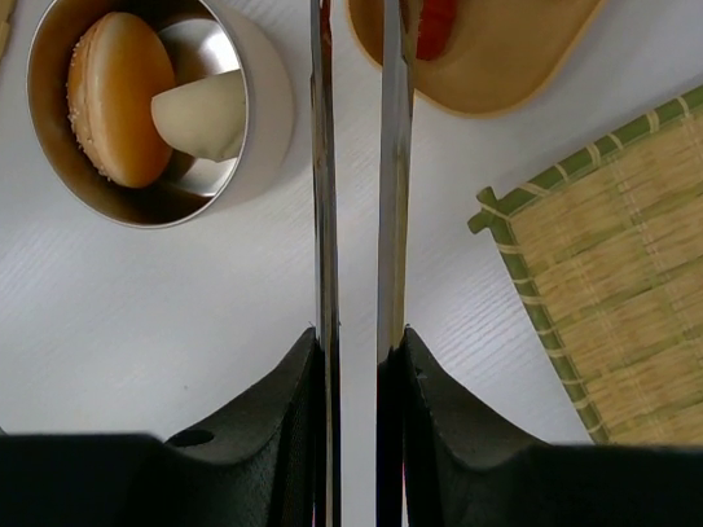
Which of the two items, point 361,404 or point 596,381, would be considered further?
point 361,404

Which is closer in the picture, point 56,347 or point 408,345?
point 408,345

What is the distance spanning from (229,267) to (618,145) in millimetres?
223

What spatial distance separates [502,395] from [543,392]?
0.022m

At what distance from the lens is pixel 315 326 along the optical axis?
302 mm

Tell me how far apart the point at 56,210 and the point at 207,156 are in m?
0.144

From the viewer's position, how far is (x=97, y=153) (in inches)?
10.00

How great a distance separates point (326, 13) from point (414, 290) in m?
0.155

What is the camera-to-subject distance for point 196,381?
0.338 metres

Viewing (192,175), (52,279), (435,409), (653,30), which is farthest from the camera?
(52,279)

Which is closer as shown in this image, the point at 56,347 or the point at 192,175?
the point at 192,175

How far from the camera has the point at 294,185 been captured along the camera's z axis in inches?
11.42

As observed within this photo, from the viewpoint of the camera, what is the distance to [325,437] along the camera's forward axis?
0.128 metres

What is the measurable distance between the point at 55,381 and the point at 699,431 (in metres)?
0.412

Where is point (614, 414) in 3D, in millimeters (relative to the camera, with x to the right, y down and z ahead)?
(144, 83, 268)

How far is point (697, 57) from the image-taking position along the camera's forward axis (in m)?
0.227

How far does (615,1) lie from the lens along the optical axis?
23.1cm

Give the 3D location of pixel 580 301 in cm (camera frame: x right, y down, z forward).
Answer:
(12.0, 2.0, 26.0)

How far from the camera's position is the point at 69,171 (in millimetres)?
257

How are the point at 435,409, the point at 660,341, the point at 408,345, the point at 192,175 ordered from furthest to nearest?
the point at 192,175 > the point at 660,341 > the point at 408,345 > the point at 435,409

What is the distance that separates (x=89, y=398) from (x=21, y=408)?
0.207ft

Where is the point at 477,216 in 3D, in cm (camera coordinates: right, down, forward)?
(6.0, -2.2, 24.2)

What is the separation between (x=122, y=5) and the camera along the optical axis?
0.831ft
